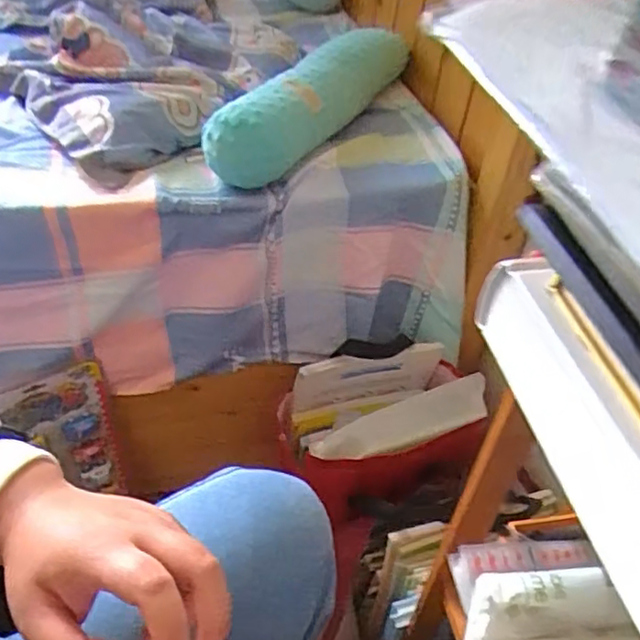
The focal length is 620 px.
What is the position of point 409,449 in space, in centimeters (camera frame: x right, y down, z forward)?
(10.8, 15.7, 74.7)

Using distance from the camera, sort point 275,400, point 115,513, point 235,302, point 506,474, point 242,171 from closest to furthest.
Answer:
point 115,513 < point 506,474 < point 242,171 < point 235,302 < point 275,400

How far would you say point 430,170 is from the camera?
830 millimetres

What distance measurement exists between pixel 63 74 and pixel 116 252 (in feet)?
1.038

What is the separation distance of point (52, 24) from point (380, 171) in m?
0.616

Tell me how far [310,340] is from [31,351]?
1.176ft

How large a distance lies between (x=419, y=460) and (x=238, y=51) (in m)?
0.673

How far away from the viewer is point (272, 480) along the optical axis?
566mm

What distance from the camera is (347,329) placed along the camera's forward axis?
85.3cm

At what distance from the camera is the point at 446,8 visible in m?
0.203

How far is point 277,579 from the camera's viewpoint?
49.5 centimetres

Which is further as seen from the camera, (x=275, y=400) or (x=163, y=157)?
(x=275, y=400)

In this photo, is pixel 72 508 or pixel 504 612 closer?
pixel 72 508

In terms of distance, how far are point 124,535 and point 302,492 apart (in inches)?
11.01

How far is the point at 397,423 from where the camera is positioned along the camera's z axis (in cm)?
76.3

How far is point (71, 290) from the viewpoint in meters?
0.741

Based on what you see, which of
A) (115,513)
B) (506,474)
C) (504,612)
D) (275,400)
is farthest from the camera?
(275,400)

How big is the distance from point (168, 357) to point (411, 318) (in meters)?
0.346

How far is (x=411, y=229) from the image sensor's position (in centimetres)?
81.2

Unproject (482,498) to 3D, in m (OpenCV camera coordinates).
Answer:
(0.120, 0.131, 0.455)

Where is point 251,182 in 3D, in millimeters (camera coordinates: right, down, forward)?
(-82, -166, 748)

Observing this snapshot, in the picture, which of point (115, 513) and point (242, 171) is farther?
point (242, 171)

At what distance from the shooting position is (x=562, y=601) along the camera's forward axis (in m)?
0.354
